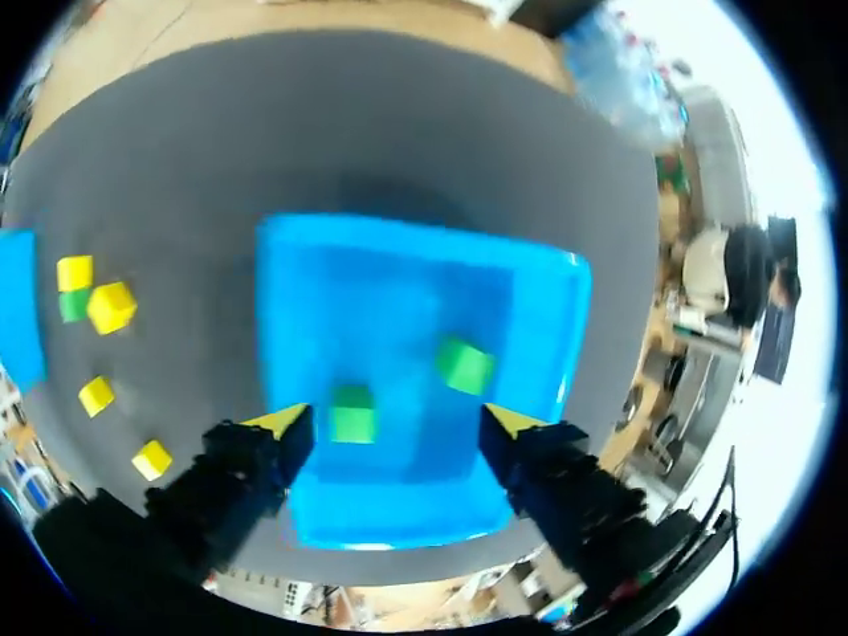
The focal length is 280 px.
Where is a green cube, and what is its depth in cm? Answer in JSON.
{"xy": [467, 370], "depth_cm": 18.3}
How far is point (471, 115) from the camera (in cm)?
17.6
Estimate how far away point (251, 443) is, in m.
0.064
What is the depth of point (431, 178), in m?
0.183
